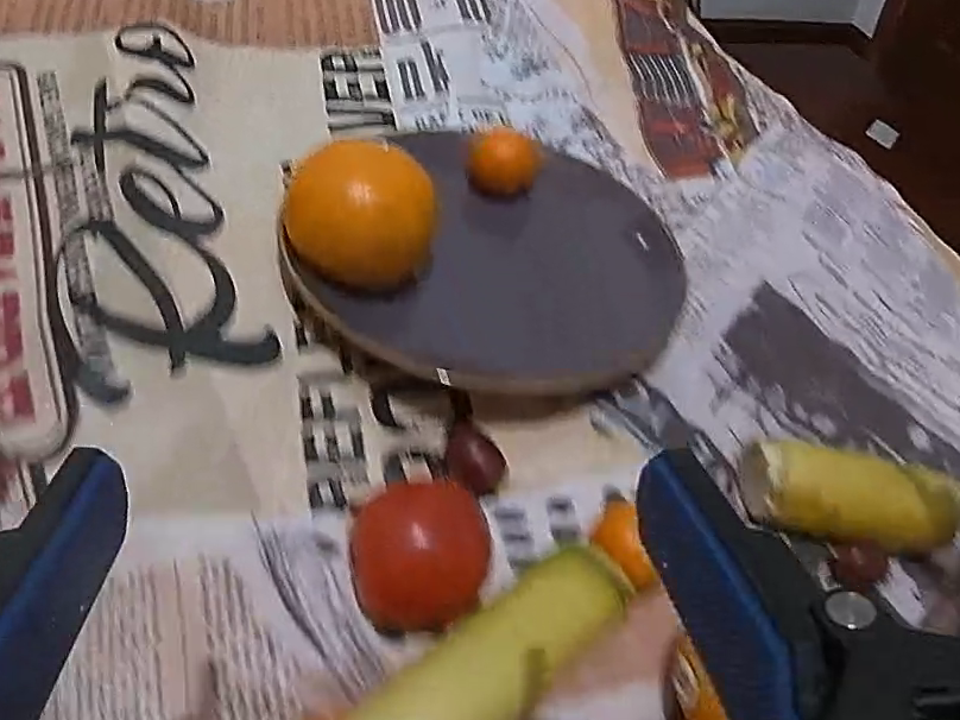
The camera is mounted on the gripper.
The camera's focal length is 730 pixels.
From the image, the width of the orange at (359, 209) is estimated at 6 cm.
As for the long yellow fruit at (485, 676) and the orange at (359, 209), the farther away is the orange.
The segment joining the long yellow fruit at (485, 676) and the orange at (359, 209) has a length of 18 cm.
